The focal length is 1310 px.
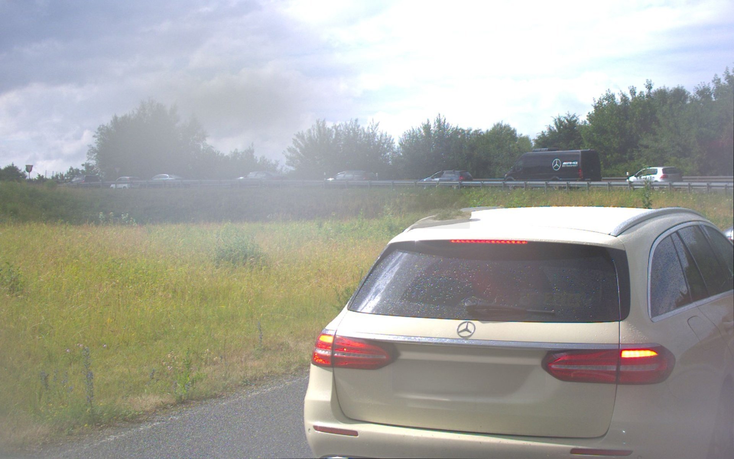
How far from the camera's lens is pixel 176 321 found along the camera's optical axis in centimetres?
1588

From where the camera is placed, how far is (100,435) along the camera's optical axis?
8457 mm

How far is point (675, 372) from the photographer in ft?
17.4

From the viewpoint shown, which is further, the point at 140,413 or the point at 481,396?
the point at 140,413

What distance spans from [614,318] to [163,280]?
52.8 ft

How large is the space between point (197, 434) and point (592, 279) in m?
3.82

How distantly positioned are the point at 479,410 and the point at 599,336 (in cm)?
58

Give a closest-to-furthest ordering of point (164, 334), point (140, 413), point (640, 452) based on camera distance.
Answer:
point (640, 452), point (140, 413), point (164, 334)

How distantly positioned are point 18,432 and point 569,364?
4.99 m

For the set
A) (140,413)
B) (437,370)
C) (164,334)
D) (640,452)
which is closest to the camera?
(640,452)

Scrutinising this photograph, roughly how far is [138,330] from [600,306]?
10.3 m

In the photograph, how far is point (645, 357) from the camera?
5.29 m

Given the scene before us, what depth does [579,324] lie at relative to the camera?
5.26 metres

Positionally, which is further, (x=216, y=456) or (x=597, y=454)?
(x=216, y=456)

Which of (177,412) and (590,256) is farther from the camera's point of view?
(177,412)

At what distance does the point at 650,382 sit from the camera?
5258mm

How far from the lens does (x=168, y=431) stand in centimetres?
871

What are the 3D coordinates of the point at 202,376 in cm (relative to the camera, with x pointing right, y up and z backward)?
(-144, -134, -1168)

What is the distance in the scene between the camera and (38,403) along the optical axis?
10.0m

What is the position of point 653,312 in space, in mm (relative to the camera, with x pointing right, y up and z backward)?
(1178, -354, -5345)

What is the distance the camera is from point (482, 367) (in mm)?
5466

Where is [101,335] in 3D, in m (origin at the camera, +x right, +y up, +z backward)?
(-2.85, -1.19, -14.22)

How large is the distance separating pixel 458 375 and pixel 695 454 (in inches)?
41.1
